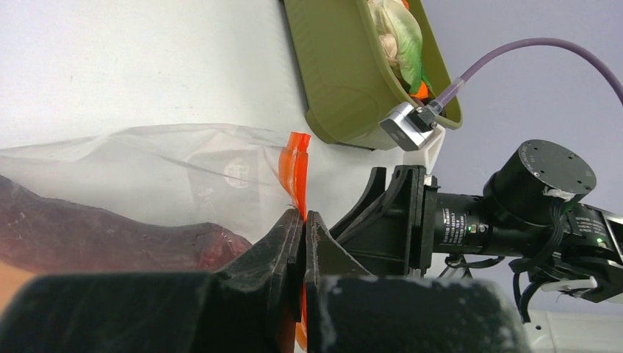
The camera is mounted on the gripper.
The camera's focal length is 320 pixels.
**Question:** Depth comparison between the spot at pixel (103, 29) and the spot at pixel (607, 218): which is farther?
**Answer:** The spot at pixel (103, 29)

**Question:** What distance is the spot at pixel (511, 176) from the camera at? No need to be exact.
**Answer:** Approximately 10 inches

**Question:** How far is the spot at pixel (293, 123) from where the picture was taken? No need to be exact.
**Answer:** Approximately 20 inches

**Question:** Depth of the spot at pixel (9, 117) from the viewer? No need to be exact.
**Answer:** Approximately 10 inches

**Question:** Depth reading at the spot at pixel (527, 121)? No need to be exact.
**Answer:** Approximately 28 inches

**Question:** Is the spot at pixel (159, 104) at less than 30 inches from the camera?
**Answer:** Yes

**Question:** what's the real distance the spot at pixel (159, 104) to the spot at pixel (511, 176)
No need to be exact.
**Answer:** Approximately 14 inches

